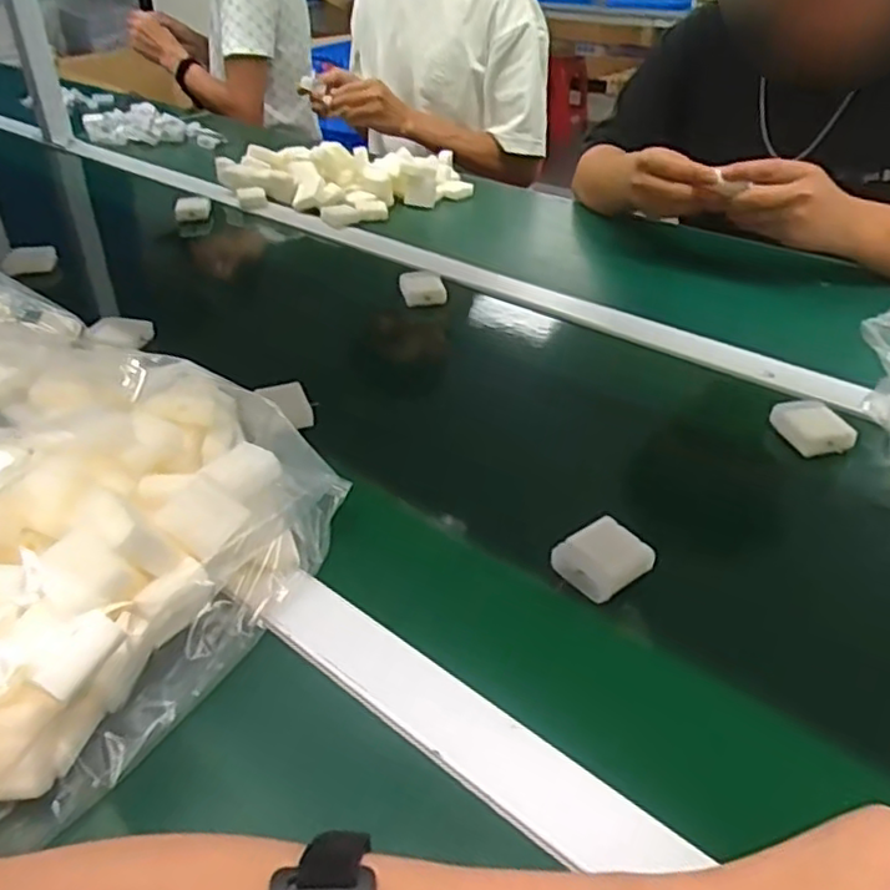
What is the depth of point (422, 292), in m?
0.782
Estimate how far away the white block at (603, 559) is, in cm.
46.2
